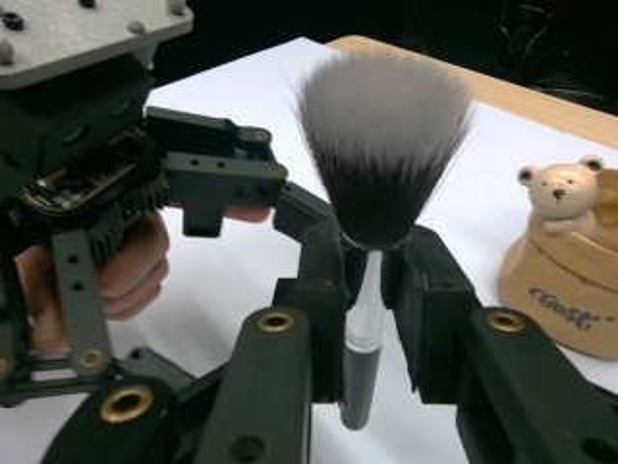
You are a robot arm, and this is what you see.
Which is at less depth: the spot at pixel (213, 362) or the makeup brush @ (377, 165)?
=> The makeup brush @ (377, 165).
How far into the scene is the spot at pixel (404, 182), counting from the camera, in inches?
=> Approx. 2.6 in.
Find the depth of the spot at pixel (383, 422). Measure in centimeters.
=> Approx. 21.0 cm.
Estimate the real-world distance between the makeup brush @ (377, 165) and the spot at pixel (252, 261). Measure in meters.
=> Approx. 0.244 m.
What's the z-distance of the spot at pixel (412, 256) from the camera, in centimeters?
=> Approx. 8.4 cm.
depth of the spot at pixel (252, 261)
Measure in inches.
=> Approx. 11.9 in.
